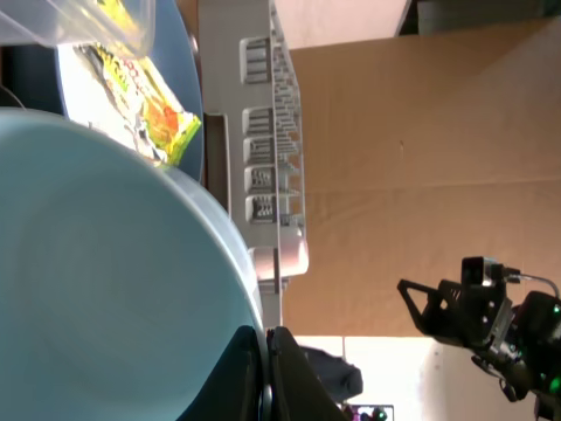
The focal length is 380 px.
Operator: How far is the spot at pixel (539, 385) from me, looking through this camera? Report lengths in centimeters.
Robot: The depth is 49.9 centimeters.
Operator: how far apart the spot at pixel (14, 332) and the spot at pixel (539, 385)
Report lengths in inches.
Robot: Around 23.3 inches.
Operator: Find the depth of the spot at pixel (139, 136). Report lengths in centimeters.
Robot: Looks like 26.8 centimeters.
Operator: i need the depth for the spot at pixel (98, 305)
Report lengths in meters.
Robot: Depth: 0.138 meters.
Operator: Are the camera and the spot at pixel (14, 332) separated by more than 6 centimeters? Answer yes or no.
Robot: yes
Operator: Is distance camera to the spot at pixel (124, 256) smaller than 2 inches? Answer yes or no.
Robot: no
